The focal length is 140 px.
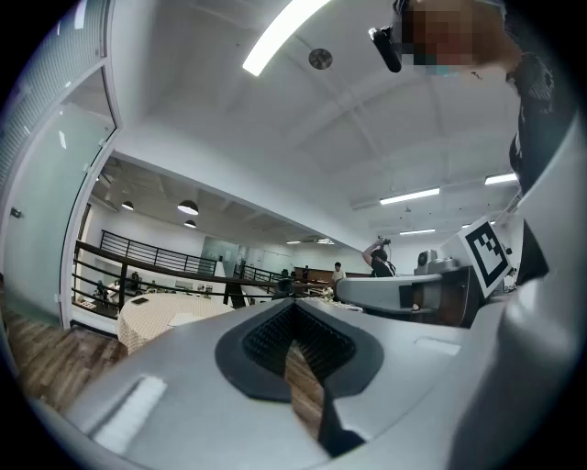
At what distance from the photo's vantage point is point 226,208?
7.093 metres

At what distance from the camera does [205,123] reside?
1.751 meters

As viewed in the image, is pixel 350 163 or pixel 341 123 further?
pixel 350 163

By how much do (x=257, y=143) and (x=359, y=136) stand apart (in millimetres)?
2131

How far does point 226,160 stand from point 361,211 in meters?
4.775

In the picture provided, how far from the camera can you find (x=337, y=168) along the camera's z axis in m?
3.364

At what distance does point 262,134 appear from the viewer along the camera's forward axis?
97.88 inches

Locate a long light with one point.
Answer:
(279,36)

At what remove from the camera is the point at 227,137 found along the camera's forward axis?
6.604 ft

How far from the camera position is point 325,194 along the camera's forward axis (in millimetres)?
3736

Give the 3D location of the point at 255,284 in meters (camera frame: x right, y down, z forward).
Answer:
(-0.613, 0.824, 2.116)

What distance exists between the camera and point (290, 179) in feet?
9.522

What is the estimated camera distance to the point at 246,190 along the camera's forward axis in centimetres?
216.3

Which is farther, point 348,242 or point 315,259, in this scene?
point 315,259

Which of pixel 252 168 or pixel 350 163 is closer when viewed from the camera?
pixel 252 168

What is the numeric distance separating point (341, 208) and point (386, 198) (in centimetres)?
161.4

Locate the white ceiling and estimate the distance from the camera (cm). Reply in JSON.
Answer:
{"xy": [210, 119], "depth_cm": 179.4}

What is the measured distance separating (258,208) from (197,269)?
6.930m

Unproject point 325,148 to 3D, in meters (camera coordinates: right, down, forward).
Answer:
(0.738, -1.979, 2.865)
